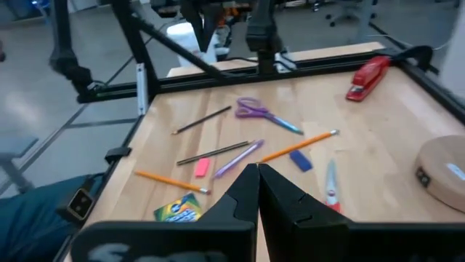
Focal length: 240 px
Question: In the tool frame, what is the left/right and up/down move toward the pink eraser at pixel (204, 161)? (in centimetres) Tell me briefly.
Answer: It's 7.2cm to the left and 17.1cm down.

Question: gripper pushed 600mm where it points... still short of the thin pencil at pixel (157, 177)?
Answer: Nope.

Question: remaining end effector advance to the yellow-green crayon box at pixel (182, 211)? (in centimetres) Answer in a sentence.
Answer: To be level with the yellow-green crayon box at pixel (182, 211), the gripper must still advance 21.2cm.

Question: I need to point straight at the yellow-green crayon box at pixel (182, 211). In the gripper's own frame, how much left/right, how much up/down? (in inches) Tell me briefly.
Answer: You'd move 3.7in to the left and 7.7in down.

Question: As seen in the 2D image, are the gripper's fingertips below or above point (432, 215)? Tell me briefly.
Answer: The gripper's fingertips appear above point (432, 215) in the 2D image.

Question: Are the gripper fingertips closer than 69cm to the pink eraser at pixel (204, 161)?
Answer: Yep.

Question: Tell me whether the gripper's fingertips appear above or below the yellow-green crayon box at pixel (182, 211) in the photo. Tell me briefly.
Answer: In the photo, the gripper's fingertips are above the yellow-green crayon box at pixel (182, 211).

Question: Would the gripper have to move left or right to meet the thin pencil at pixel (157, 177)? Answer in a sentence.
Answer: In the photo, the thin pencil at pixel (157, 177) is found to the left of the gripper.

